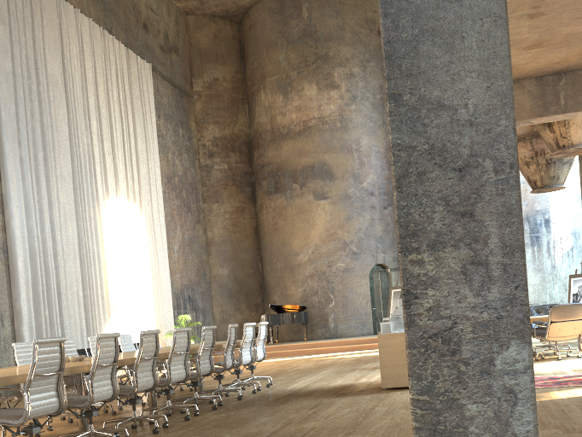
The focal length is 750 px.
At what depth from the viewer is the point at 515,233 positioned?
279 cm

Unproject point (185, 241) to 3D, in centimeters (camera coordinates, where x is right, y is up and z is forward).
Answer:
(-330, -72, 2365)

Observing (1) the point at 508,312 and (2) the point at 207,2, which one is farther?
(2) the point at 207,2

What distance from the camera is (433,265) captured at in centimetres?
284

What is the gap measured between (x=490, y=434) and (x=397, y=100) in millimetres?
1284

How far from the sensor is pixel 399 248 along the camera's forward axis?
2.88m

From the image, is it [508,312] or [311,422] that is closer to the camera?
[508,312]

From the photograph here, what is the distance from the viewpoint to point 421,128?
291 cm

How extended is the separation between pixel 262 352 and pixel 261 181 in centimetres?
1479

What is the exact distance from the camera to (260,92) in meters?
26.2

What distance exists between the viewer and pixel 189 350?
29.2ft

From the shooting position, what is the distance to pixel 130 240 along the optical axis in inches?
758

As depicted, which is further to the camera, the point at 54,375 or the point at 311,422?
the point at 311,422

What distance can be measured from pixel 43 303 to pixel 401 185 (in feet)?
43.2

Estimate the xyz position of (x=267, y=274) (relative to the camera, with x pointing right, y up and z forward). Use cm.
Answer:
(-80, -191, 2592)

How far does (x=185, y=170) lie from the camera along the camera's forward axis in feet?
80.5

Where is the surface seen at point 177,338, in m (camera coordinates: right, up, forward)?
(-1.24, -1.30, 8.08)

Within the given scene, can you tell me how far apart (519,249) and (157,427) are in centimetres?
513

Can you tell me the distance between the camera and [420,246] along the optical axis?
286 cm

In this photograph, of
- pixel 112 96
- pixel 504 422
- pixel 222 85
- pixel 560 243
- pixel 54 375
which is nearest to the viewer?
pixel 504 422

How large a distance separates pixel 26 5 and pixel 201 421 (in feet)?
37.5

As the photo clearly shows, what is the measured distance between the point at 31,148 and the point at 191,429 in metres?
9.89

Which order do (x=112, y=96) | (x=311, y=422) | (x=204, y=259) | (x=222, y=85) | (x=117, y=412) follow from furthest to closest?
(x=222, y=85)
(x=204, y=259)
(x=112, y=96)
(x=117, y=412)
(x=311, y=422)
